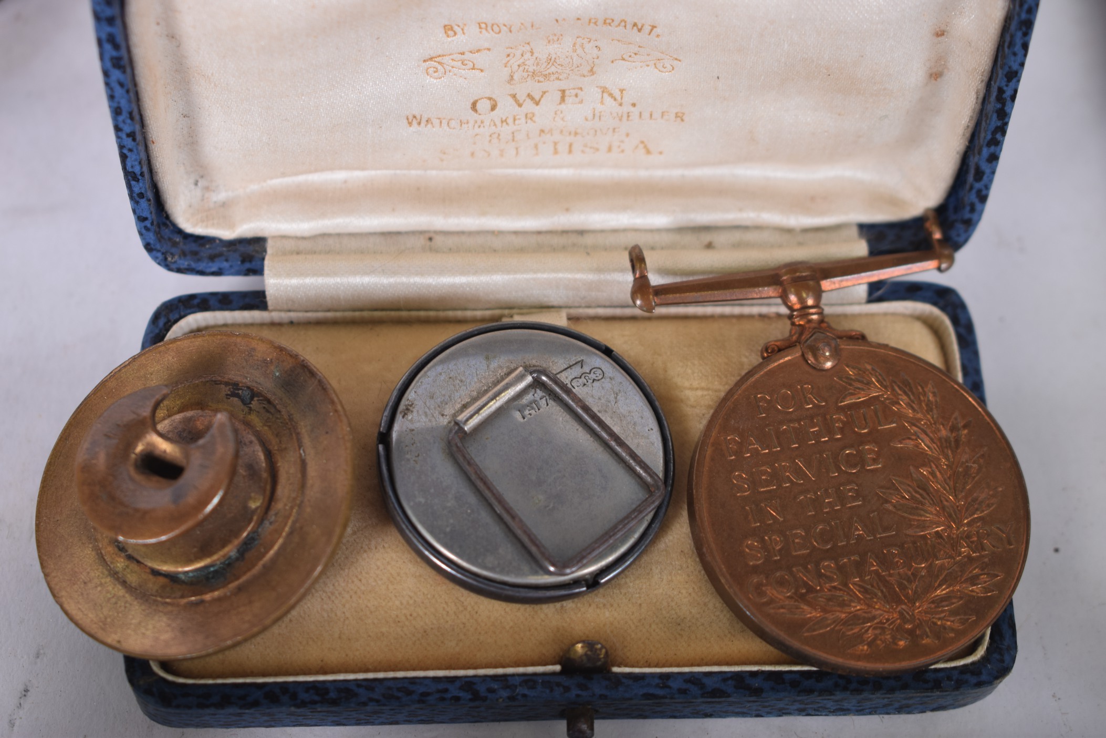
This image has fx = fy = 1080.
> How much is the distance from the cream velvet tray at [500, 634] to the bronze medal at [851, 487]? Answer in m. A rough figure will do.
0.04 m
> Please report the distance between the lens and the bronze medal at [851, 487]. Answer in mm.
117 mm
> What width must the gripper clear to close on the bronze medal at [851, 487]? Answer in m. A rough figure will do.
0.03 m
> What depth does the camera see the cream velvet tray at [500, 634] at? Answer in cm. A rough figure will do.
12 cm
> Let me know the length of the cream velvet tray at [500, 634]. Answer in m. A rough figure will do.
0.09 m
